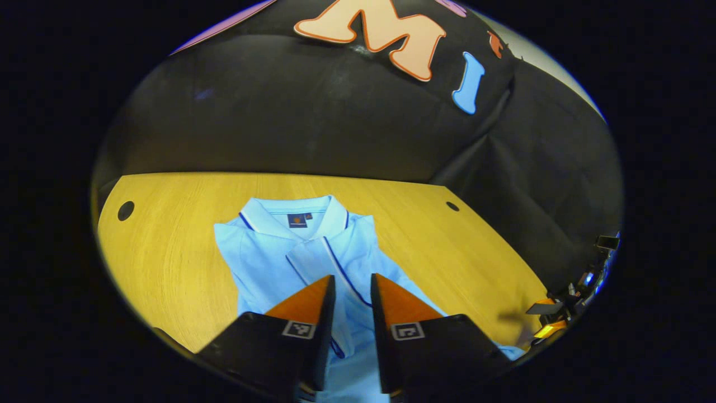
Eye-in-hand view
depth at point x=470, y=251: 32.4 centimeters
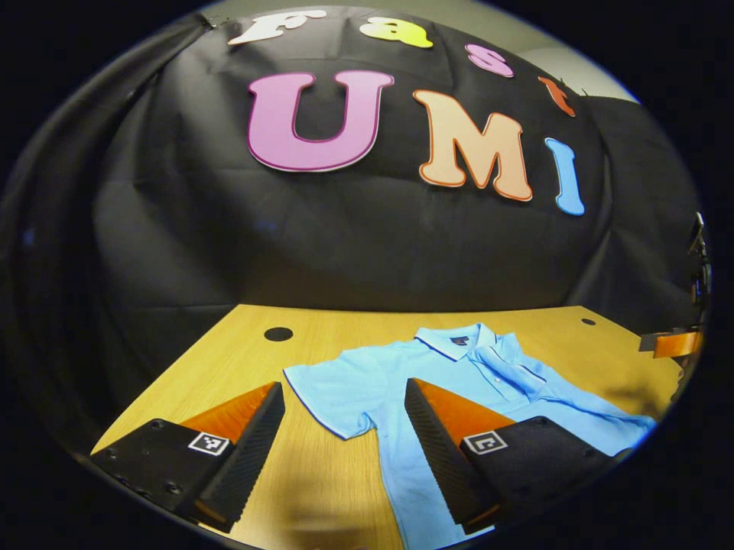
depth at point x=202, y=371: 26.6 centimeters
